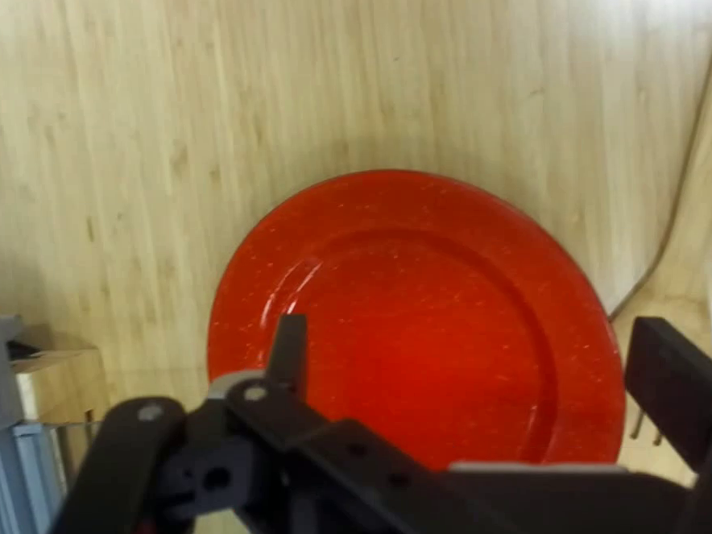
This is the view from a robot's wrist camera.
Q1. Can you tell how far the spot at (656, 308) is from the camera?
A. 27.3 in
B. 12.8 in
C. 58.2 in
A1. B.

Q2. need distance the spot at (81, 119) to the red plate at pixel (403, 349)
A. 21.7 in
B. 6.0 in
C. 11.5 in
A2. C.

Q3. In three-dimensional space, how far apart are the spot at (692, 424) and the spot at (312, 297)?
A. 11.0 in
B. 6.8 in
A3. A.

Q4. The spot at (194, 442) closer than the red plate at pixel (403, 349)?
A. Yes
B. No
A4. A.

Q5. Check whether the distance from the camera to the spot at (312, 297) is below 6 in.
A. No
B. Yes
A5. A.

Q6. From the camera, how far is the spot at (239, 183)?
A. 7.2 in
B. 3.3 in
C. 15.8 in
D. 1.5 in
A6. C.

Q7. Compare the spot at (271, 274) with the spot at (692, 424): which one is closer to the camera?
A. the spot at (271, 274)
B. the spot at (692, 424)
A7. B.

